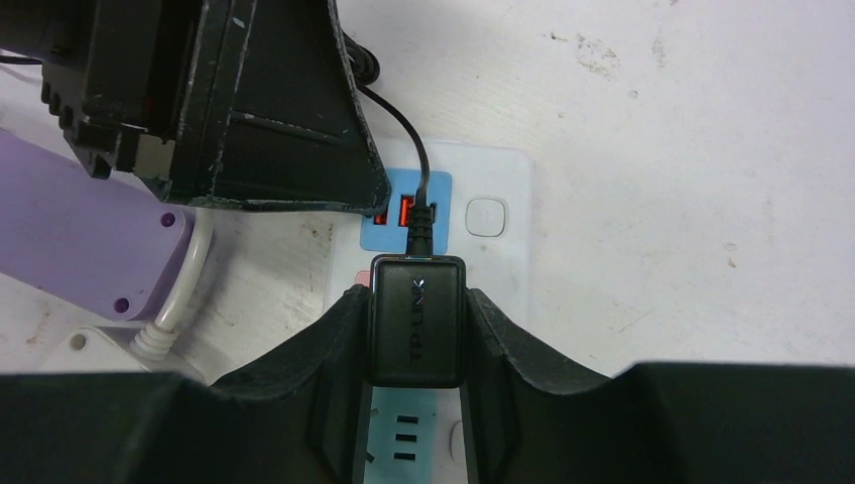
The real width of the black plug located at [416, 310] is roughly 24 mm.
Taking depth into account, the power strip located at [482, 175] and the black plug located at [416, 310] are 73 mm apart.
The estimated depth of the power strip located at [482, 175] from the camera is 169 mm.
